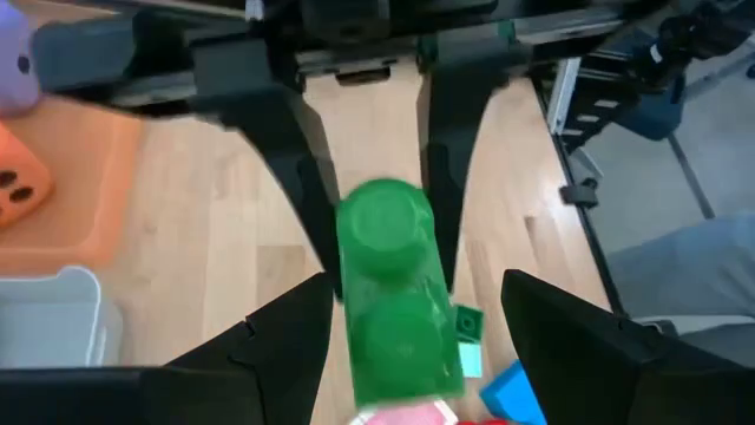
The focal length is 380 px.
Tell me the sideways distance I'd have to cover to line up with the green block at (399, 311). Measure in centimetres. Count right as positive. -0.5
